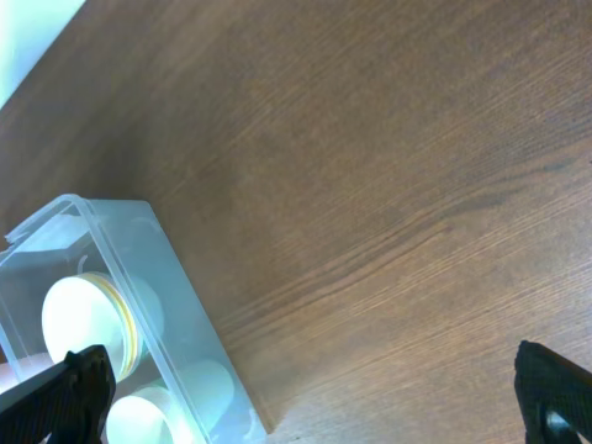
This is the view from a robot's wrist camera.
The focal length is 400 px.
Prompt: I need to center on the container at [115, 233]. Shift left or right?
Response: Left

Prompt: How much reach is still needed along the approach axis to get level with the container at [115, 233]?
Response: About 0.261 meters

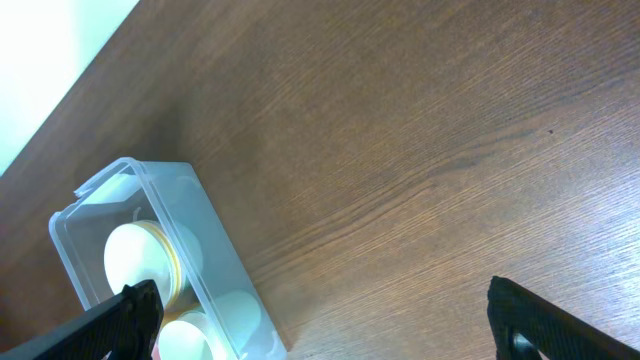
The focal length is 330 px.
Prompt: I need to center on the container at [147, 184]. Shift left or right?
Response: Left

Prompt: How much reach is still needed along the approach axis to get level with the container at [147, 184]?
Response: About 0.245 meters

